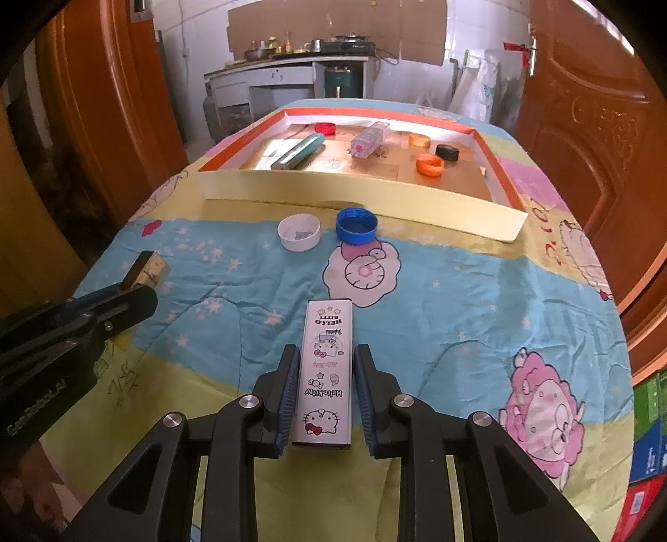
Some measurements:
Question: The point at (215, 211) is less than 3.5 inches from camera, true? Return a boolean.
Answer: false

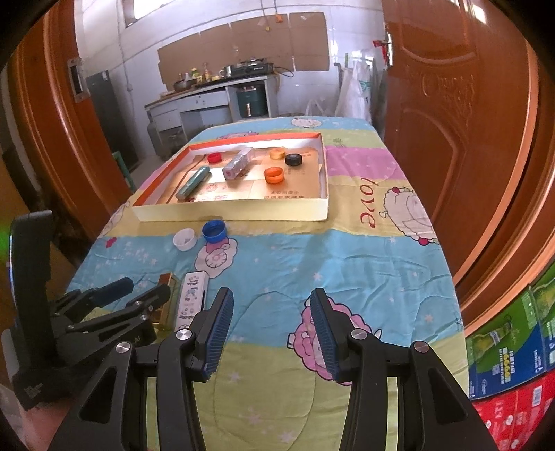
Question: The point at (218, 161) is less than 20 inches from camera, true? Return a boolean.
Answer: true

